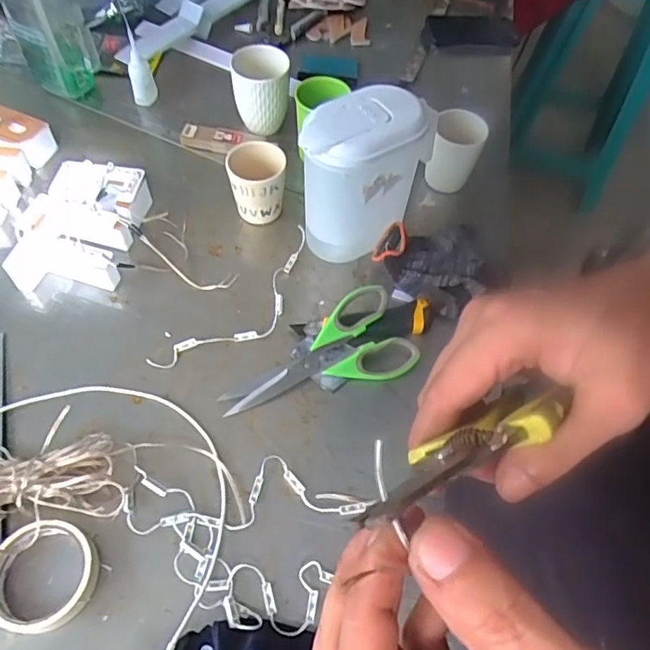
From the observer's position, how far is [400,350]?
647mm

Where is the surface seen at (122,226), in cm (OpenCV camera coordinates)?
(-25.2, -12.2, 68.6)

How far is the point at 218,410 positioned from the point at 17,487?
200mm

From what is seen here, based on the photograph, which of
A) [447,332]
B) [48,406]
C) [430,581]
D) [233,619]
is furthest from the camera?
[447,332]

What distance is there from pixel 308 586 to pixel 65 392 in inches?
13.05

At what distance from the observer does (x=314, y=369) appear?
615 millimetres

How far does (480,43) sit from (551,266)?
1.143 m

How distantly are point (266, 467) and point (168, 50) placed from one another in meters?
0.798

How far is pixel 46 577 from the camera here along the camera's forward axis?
0.504 meters

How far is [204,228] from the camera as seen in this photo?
74.3 centimetres

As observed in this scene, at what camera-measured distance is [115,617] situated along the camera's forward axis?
1.609ft

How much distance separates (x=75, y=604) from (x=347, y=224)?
0.467 m

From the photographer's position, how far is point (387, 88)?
23.91 inches

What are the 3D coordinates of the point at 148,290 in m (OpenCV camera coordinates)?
(-0.216, -0.042, 0.677)

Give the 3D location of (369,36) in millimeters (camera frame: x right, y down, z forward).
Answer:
(83, -537, 1026)

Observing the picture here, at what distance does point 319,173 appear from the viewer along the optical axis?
1.929 ft

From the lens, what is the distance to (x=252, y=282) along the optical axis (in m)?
0.687

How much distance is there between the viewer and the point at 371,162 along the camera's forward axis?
0.569m

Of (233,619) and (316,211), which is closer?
(233,619)

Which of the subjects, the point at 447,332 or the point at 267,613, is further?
the point at 447,332

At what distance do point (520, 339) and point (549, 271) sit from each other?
6.336 feet

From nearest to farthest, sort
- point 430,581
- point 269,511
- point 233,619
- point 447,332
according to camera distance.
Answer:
point 430,581, point 233,619, point 269,511, point 447,332

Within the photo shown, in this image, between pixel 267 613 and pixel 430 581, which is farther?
pixel 267 613
